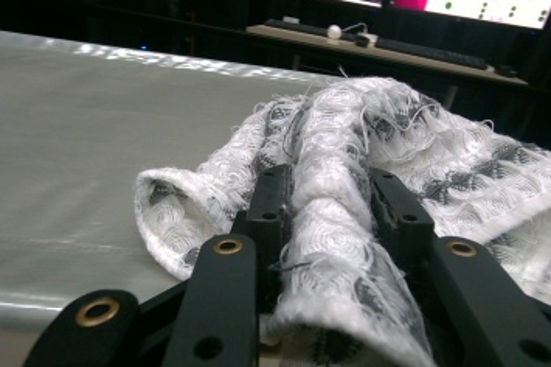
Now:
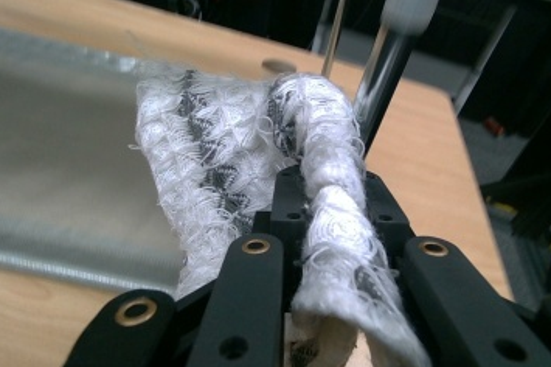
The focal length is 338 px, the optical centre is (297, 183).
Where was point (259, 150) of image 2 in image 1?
hidden
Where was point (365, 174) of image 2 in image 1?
on the gripper
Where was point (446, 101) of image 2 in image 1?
hidden
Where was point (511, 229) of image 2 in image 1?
hidden
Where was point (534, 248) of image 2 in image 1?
hidden
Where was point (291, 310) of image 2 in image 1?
on the gripper
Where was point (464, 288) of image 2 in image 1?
on the gripper
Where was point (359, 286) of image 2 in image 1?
on the gripper
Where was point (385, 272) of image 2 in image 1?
on the gripper
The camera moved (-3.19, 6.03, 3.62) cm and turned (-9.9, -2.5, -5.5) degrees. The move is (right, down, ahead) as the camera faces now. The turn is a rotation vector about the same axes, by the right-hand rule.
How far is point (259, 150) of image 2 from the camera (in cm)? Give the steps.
Match in image 1: hidden, so can't triangulate
Estimated depth ~ 14.5 cm
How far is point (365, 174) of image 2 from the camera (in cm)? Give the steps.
Match in image 1: it moves with the camera, so can't triangulate
Estimated depth ~ 10.8 cm
